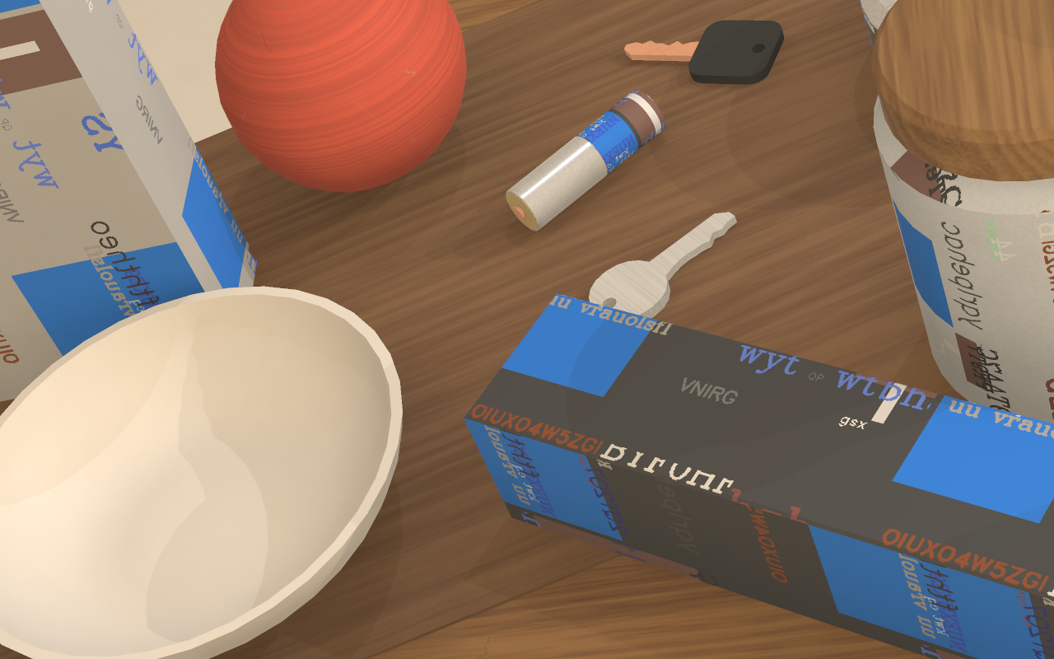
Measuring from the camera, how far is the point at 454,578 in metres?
0.578

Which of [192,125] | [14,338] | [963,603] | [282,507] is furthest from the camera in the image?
[192,125]

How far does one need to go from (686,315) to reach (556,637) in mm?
105

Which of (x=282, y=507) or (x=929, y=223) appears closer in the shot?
(x=929, y=223)

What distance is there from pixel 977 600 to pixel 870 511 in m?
0.030

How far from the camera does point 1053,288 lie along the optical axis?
0.510 m

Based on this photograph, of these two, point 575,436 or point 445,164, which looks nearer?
point 575,436

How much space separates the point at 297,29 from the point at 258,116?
0.093ft

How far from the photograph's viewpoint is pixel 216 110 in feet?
7.702

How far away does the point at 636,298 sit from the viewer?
622 millimetres

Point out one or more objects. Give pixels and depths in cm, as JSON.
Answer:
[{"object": "battery", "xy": [585, 160], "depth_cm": 65.4}, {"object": "key", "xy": [721, 52], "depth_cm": 68.3}]

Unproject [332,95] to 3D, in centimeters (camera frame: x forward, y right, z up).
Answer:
(64.3, -5.4, 6.5)

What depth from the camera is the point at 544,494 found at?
0.565 m

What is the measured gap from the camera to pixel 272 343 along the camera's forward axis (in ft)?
2.073

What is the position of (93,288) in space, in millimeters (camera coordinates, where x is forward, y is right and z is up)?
(641, -121, 11)

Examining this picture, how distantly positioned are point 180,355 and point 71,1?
0.349 feet

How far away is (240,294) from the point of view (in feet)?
2.068

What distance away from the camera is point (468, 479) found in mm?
599
